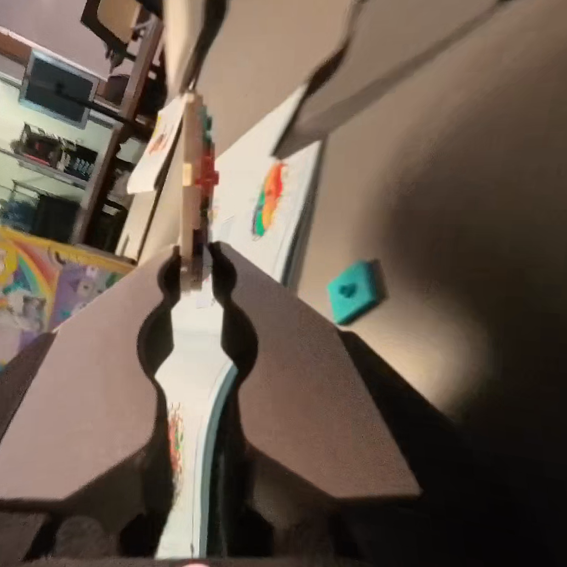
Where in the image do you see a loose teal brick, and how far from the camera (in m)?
(356, 290), 0.144 m

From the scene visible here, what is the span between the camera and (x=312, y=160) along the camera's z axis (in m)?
0.195

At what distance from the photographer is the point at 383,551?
6.1cm

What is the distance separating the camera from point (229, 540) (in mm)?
157

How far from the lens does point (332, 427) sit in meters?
0.077

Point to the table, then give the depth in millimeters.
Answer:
(500, 222), 115 millimeters

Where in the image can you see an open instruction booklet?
(267,188)

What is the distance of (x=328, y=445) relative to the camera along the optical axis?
7.4cm

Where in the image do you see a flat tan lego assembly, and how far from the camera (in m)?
(194, 188), 0.115 m

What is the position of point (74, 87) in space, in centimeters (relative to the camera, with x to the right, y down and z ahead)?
(-94.5, -88.1, 185.2)

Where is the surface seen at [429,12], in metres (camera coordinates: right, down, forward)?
(0.028, -0.056, 0.100)

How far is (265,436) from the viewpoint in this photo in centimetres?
7.3

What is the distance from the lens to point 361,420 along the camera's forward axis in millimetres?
80

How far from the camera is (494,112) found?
4.98 inches

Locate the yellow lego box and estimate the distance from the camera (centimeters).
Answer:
(16, 313), 32.0 centimeters
